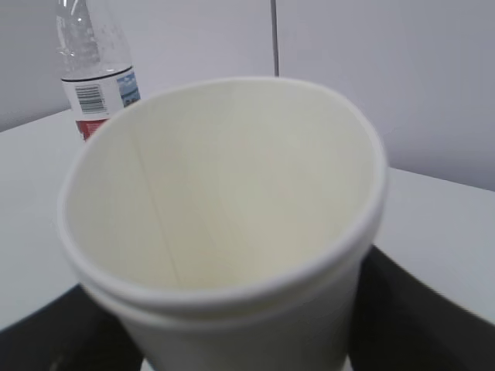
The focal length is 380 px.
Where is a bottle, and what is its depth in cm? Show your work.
Position in the image: (98, 79)
Opposite edges: (64, 71), (130, 55)
Size in the image = √((130 - 64)² + (71 - 55)²) = 68 px
True size ≈ 5.9 cm
Distance from the camera = focal length · true size / size in the image = 380 · 5.9 / 68 = 33.0 cm
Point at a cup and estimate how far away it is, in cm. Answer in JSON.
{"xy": [220, 206], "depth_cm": 13.3}
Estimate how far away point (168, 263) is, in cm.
12.1
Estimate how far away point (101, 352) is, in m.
0.069
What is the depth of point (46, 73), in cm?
69.4
